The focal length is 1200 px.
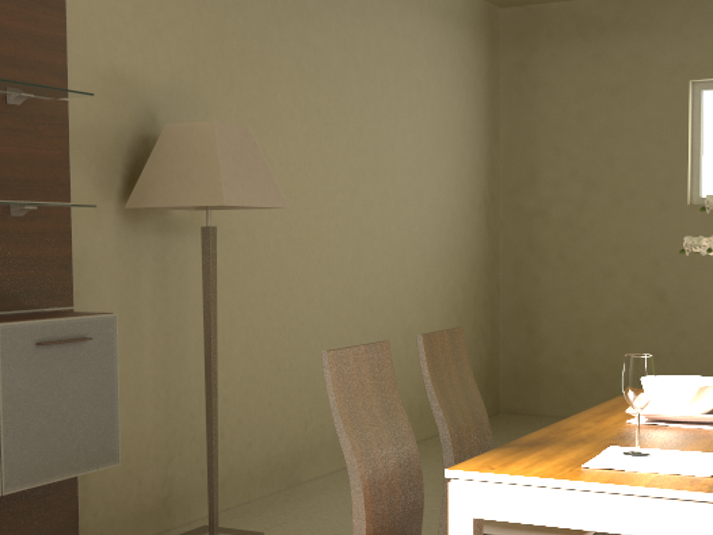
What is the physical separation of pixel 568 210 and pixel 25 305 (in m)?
5.10

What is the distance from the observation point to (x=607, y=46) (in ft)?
28.1

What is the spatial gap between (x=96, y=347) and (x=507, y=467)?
6.95 feet

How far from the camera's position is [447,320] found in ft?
26.6

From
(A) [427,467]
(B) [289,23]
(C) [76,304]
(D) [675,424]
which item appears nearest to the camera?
(D) [675,424]

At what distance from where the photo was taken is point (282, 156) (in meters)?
6.20

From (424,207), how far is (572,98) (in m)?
1.66

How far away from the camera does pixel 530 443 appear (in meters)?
2.96

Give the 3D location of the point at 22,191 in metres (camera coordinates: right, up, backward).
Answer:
(-1.24, 0.28, -4.47)

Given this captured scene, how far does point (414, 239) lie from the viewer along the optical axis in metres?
7.63

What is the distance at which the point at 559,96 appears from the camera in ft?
28.7

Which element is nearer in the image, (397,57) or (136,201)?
(136,201)

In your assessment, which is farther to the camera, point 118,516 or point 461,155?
point 461,155

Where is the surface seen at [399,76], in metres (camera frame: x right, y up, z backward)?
(0.26, 1.16, -7.42)

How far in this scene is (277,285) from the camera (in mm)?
6158

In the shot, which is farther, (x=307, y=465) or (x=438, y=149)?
(x=438, y=149)

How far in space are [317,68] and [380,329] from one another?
163 centimetres

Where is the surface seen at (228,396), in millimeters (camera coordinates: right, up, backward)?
(-617, -621, -5758)

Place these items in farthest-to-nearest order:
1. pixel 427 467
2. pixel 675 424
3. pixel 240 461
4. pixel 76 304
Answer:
pixel 427 467
pixel 240 461
pixel 76 304
pixel 675 424

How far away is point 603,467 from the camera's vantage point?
2608 millimetres

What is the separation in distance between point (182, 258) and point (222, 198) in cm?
76

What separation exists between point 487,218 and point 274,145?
2950 mm

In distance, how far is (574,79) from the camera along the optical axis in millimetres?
8692
